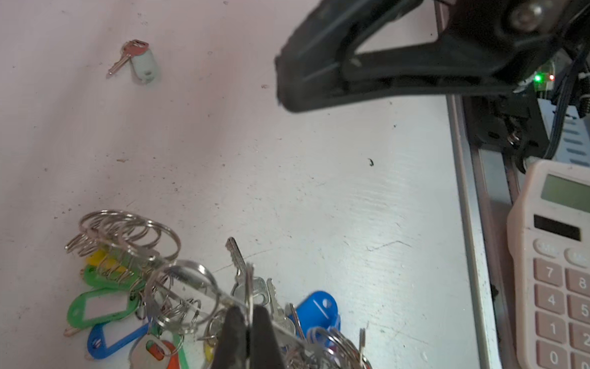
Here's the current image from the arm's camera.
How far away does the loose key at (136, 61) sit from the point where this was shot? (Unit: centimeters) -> 31.0 centimeters
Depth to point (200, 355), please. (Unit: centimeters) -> 23.6 centimeters
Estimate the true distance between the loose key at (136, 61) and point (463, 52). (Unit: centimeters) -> 30.7 centimeters
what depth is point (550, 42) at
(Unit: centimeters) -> 10.5 centimeters
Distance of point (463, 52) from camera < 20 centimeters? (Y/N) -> Y
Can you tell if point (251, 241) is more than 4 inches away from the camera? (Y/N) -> Y
